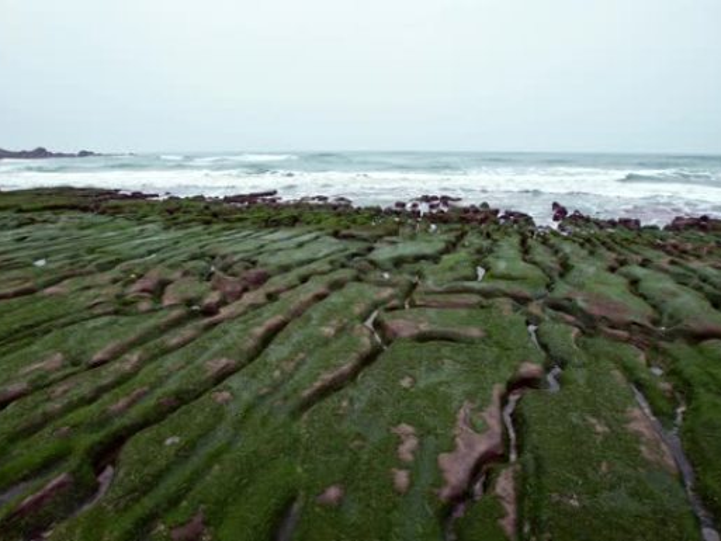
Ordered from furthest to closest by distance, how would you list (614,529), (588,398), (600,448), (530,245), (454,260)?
(530,245), (454,260), (588,398), (600,448), (614,529)

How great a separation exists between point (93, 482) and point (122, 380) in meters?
2.91

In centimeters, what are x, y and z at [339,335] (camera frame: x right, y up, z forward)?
(-54, -165, 1156)

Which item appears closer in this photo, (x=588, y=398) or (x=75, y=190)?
(x=588, y=398)

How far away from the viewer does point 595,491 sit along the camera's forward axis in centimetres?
668

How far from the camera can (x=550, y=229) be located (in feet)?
90.7

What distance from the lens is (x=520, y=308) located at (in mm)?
13500

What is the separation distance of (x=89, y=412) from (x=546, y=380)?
9.13m

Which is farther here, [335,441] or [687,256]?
[687,256]

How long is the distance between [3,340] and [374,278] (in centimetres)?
1077

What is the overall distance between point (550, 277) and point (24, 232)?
85.8 feet

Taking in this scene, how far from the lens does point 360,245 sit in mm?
22111

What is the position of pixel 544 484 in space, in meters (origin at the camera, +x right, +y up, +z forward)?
(2.72, -3.16, 6.73)

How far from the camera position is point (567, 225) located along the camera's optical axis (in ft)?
97.4

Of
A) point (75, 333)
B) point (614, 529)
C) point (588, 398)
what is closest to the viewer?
point (614, 529)

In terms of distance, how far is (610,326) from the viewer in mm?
12610

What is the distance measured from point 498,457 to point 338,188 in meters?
49.6

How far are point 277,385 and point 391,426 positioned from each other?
2.60 m

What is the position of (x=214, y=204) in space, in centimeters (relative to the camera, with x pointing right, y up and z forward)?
(-1202, 543, 3702)

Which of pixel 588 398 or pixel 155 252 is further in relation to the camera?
pixel 155 252

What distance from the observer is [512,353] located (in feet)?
35.1

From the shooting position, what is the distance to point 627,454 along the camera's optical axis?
7.41 meters

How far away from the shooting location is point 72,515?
619 cm
